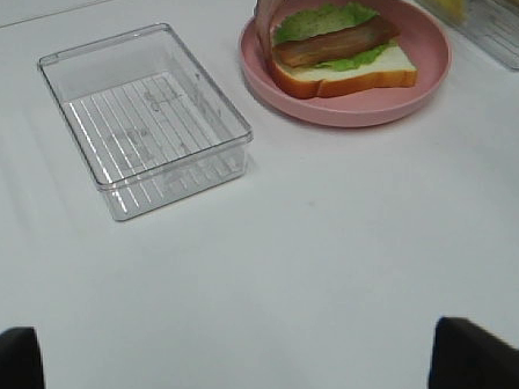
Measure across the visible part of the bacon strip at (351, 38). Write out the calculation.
Real size ≈ 12.8 cm
Edges: (279, 60), (396, 26)
Size in pixels = √((396 − 279)² + (60 − 26)²) = 122 px
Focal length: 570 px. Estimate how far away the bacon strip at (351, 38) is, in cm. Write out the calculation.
Depth = focal length × real size ÷ size in pixels = 570 × 12.8 ÷ 122 = 59.8 cm
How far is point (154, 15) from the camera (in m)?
0.671
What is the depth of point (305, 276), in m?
0.429
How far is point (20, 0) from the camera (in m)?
0.697
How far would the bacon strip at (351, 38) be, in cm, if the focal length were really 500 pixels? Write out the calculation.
Depth = focal length × real size ÷ size in pixels = 500 × 12.8 ÷ 122 = 52.5 cm
